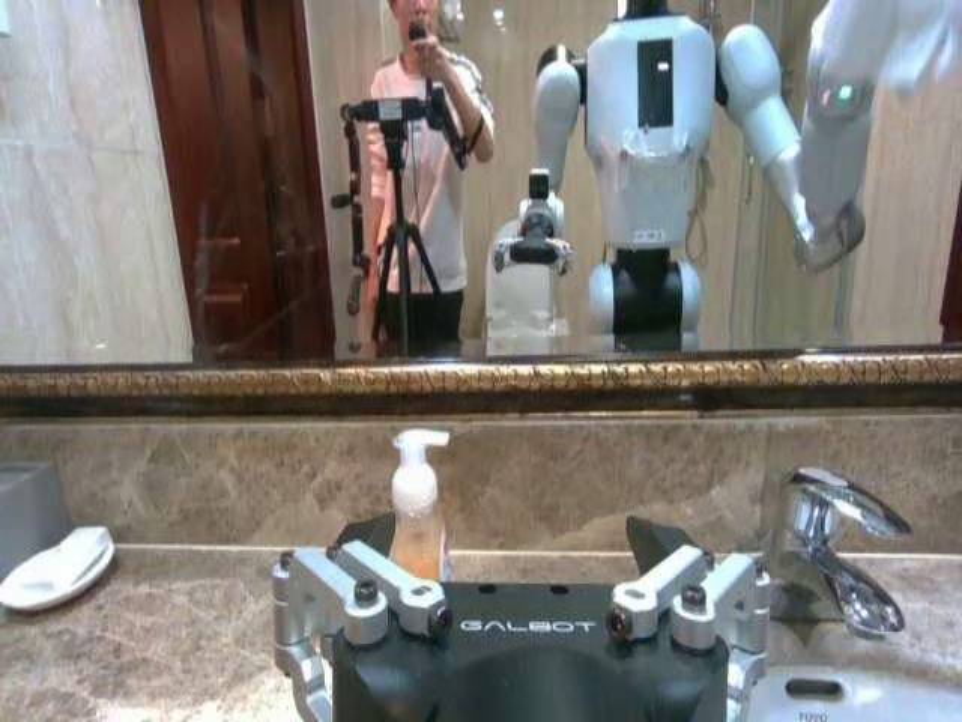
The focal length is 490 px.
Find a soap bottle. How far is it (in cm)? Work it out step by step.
Location: (418, 549)
Opposite edges: (393, 504), (439, 504)
Size in pixels = 439 - 393 = 46 px
Real size ≈ 4.5 cm
Distance = focal length · real size / size in pixels = 490 · 4.5 / 46 = 47.9 cm
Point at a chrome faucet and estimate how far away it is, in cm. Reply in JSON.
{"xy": [819, 587], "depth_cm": 42.9}
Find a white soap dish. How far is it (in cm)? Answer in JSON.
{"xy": [62, 572], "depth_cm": 56.8}
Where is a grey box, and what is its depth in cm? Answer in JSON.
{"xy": [35, 518], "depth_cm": 61.0}
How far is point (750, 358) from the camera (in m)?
0.521
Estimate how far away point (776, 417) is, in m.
0.536
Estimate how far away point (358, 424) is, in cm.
58.6
